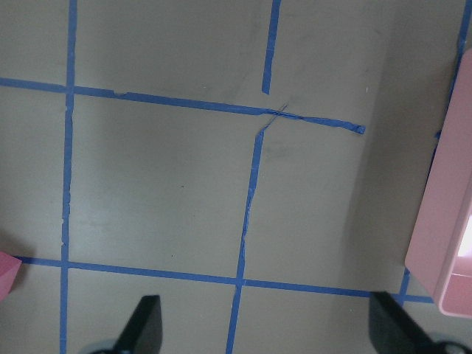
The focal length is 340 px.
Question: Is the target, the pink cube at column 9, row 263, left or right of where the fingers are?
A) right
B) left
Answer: B

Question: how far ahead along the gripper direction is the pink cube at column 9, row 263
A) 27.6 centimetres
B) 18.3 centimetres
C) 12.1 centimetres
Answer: A

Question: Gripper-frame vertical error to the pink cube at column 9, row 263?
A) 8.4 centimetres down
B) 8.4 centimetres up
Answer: A

